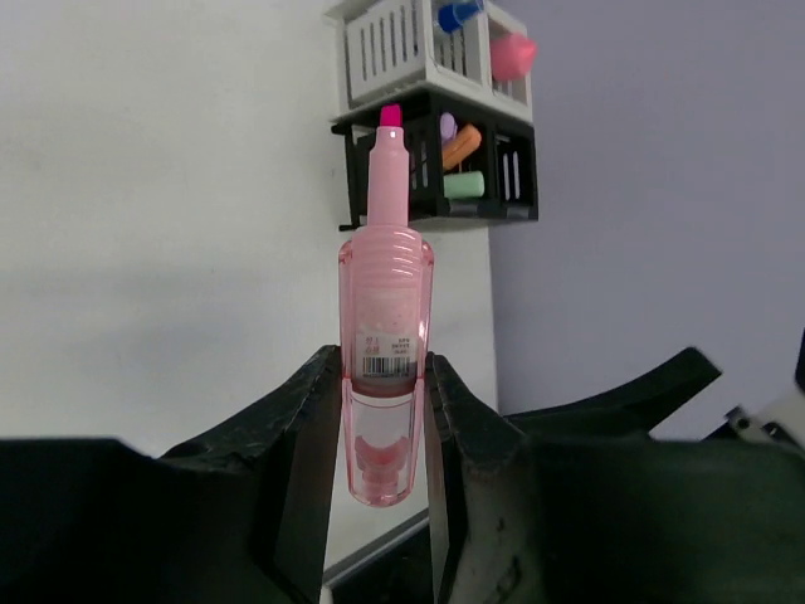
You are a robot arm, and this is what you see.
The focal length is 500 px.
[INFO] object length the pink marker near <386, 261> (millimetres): 118
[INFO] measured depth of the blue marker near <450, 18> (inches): 17
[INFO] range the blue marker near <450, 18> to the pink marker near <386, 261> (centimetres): 40
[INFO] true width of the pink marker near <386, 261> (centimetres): 3
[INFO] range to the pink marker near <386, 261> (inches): 5
